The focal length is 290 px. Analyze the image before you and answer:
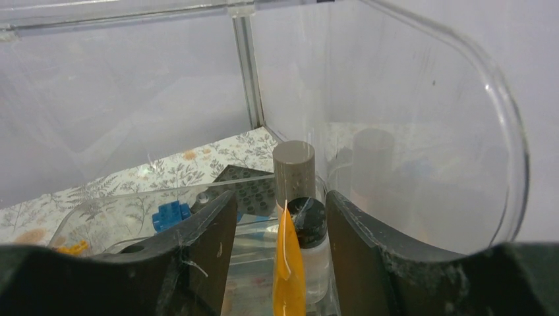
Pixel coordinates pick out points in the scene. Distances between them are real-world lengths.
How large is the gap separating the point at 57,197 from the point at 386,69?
2.037 ft

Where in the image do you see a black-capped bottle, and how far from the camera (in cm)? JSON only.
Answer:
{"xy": [308, 220], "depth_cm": 18.7}

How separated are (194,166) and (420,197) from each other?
0.435 meters

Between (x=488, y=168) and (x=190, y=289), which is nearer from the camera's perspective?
(x=190, y=289)

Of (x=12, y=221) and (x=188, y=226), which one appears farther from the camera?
(x=12, y=221)

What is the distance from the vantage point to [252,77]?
663mm

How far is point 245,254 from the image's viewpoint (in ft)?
1.083

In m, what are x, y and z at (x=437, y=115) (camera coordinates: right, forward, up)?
(0.147, 0.269, 0.044)

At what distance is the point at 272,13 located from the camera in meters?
0.492

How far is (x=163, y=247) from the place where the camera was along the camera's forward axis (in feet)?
0.242

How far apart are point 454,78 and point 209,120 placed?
1.823ft

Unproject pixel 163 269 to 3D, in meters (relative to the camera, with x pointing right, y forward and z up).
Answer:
(-0.025, 0.060, -0.023)

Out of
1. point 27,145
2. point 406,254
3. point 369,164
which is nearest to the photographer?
point 406,254

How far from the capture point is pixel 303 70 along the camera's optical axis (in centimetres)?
46.5

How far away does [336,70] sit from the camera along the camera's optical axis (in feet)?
1.264

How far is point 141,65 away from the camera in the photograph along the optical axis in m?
0.563

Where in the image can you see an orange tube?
[290, 276]

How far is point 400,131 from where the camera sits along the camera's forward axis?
318 millimetres

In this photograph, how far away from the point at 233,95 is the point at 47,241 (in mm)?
454
